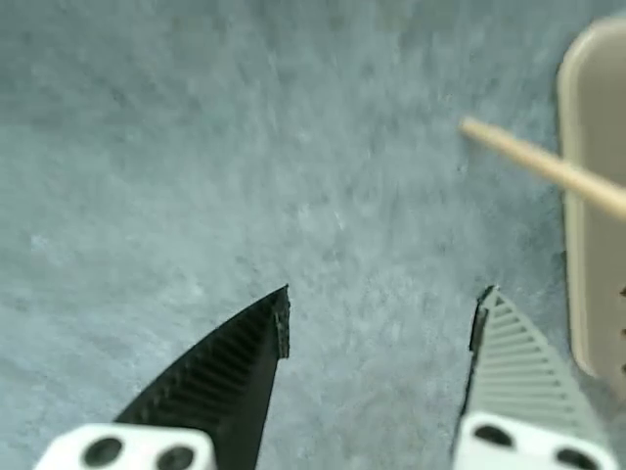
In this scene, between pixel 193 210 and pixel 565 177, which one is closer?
pixel 565 177

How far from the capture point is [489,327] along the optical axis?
107mm

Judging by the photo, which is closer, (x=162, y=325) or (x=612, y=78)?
(x=612, y=78)

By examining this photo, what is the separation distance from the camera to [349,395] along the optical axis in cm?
20.4

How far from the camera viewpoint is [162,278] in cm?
18.9

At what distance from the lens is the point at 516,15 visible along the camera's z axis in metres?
0.147

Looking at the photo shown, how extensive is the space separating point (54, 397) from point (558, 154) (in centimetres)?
24.4

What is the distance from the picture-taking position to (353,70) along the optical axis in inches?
6.10

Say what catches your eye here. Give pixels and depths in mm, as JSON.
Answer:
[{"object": "basket", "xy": [599, 264], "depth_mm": 166}]

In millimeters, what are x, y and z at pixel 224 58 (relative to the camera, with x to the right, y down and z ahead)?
(-30, -61, 156)

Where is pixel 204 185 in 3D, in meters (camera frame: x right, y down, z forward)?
(-0.041, -0.018, 0.174)

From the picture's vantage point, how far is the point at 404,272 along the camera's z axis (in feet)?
0.598

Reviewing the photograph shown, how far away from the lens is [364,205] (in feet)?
0.567

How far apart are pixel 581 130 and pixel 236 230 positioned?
132mm

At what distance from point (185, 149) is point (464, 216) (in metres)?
0.111

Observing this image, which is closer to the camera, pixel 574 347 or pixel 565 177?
pixel 565 177

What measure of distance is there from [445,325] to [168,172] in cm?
13.1

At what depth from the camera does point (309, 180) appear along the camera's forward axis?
6.71 inches
